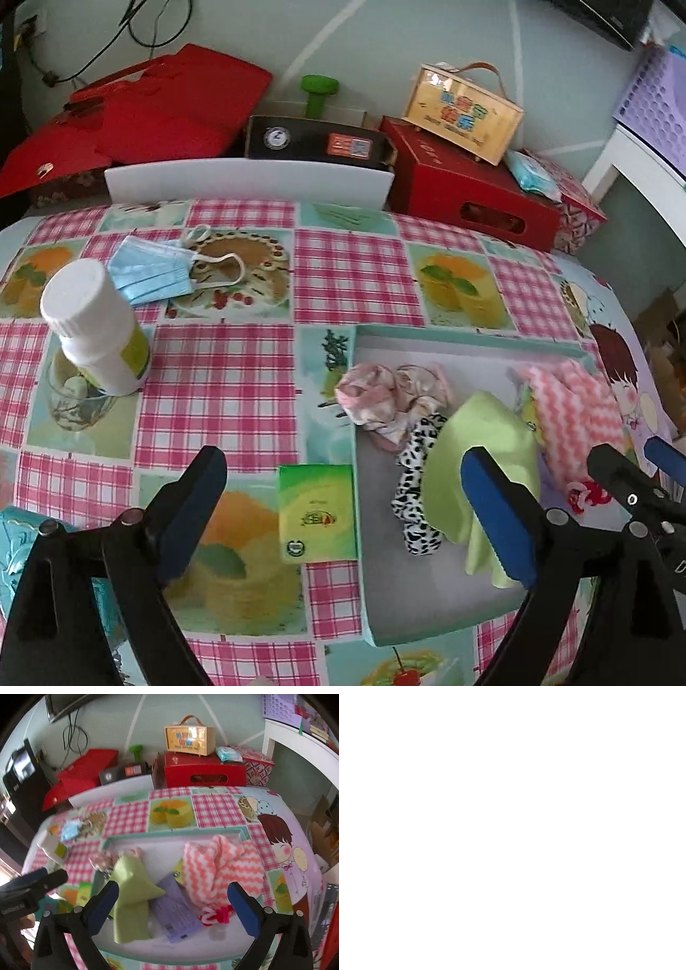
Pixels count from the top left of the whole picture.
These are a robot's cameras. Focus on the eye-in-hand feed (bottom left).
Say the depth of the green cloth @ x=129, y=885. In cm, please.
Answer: 15.2 cm
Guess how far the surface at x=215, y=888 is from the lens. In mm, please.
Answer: 172 mm
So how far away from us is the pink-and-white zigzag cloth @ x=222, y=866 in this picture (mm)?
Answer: 194 mm
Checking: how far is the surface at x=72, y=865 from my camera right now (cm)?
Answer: 27.1 cm
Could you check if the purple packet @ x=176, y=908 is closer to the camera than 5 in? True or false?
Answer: False
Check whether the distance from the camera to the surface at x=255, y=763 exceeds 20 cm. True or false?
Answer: True
